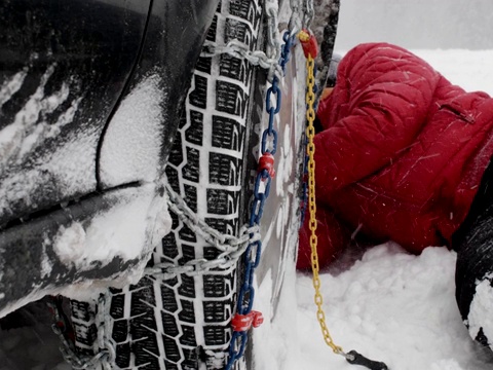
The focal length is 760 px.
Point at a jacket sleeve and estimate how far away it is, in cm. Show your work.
Pixel: (372, 113)
Edges: (318, 197), (409, 53)
Apparent size = √((409 − 318)² + (197 − 53)²) = 170 px
Physical size ≈ 34.6 cm
Depth = focal length × physical size / apparent size = 760 × 34.6 / 170 = 154.7 cm
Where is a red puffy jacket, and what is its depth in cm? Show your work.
Pixel: (399, 152)
Edges: (304, 267), (448, 82)
Apparent size = √((448 − 304)² + (267 − 82)²) = 234 px
Physical size ≈ 47.4 cm
Depth = focal length × physical size / apparent size = 760 × 47.4 / 234 = 153.9 cm
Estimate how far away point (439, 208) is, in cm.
151.8
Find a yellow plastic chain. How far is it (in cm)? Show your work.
Pixel: (310, 200)
Edges: (301, 31), (335, 352)
Apparent size = √((335 − 301)² + (352 − 31)²) = 323 px
Physical size ≈ 45.1 cm
Depth = focal length × physical size / apparent size = 760 × 45.1 / 323 = 106.1 cm
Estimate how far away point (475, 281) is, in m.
1.231
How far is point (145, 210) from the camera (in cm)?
77.9
